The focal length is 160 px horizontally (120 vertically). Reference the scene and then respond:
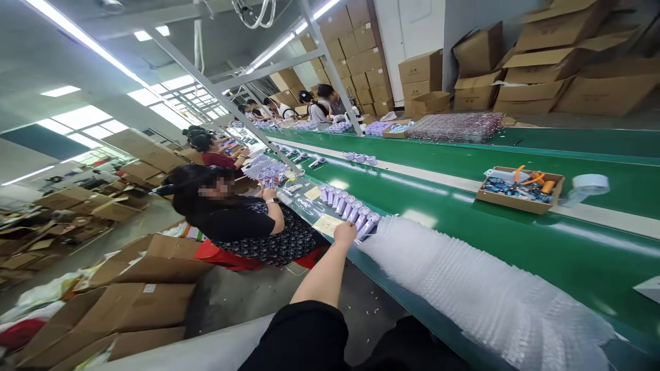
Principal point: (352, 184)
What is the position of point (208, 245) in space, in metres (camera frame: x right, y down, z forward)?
(-1.361, 0.762, 1.533)

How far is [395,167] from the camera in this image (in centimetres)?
99.3

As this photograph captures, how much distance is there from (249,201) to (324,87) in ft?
6.08

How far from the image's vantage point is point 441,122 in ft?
3.58

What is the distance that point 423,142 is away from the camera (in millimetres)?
1120

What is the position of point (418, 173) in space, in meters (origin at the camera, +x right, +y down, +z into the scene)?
(0.368, -0.083, 0.893)

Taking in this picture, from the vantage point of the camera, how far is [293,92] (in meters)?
3.26

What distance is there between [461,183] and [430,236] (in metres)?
0.41

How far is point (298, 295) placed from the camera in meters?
0.31

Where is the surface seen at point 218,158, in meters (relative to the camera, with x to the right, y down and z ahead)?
(-1.585, -0.428, 1.920)

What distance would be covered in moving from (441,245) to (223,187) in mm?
1095

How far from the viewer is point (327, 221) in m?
0.80

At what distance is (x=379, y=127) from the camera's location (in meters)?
1.42

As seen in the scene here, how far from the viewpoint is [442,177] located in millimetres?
805

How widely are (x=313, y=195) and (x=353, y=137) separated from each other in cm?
106.4

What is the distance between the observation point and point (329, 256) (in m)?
0.39

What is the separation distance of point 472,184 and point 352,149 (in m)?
1.35

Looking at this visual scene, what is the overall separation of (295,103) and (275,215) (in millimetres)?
3608
